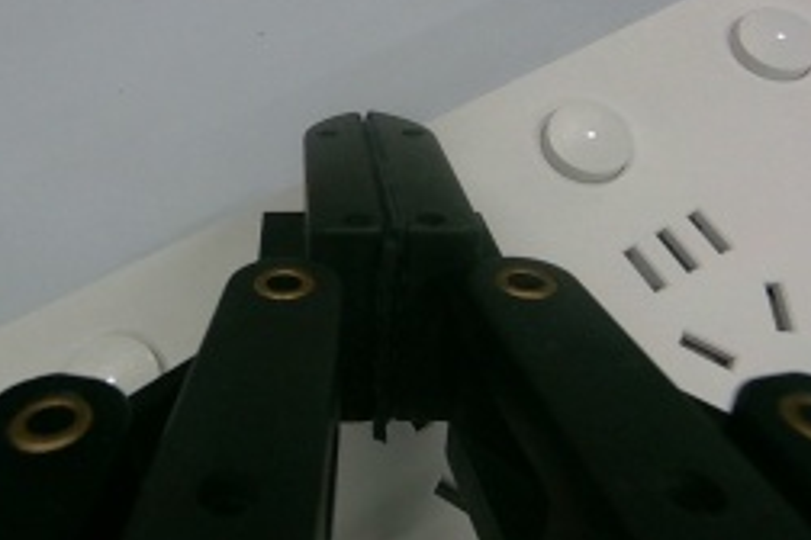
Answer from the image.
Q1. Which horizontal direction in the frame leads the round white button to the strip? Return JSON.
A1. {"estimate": "right"}

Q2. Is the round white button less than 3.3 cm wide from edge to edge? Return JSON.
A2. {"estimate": true}

